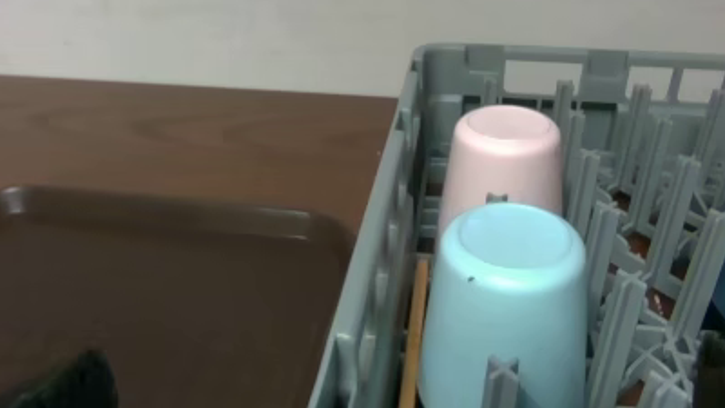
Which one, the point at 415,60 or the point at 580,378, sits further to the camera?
the point at 415,60

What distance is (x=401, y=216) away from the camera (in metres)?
0.308

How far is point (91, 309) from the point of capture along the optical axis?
0.360 meters

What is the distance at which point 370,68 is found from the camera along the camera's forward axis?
60.9 cm

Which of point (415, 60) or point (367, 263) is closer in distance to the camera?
point (367, 263)

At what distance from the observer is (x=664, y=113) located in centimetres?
44.0

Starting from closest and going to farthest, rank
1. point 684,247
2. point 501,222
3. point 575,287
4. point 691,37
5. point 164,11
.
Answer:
point 575,287, point 501,222, point 684,247, point 691,37, point 164,11

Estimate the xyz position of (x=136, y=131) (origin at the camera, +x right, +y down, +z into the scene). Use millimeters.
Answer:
(-214, -70, 568)

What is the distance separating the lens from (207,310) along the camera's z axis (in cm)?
35.7

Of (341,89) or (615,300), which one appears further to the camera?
(341,89)

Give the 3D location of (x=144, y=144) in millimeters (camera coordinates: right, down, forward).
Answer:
(-199, -55, 546)

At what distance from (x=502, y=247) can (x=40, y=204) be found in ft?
1.222

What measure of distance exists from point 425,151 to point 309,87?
0.228 meters

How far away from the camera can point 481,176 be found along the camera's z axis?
305 millimetres

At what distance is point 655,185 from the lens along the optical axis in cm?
39.1

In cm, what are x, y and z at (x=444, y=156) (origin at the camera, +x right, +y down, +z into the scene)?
(6.8, -3.8, 47.4)

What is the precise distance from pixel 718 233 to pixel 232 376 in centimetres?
25.1

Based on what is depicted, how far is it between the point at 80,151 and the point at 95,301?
21.9 centimetres

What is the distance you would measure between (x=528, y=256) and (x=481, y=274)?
0.020 m

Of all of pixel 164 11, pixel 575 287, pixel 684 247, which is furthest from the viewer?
pixel 164 11

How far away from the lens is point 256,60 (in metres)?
0.631

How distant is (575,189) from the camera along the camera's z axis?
33.8 centimetres

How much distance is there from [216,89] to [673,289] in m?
0.497
